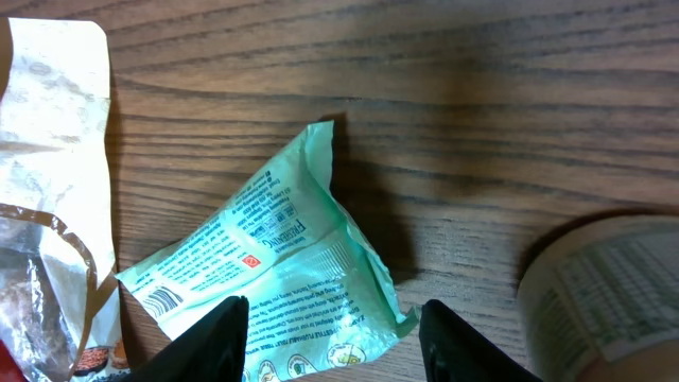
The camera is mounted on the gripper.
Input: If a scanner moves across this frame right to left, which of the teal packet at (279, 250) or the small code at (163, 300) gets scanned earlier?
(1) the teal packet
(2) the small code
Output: 1
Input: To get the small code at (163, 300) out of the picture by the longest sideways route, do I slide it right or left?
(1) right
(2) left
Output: 1
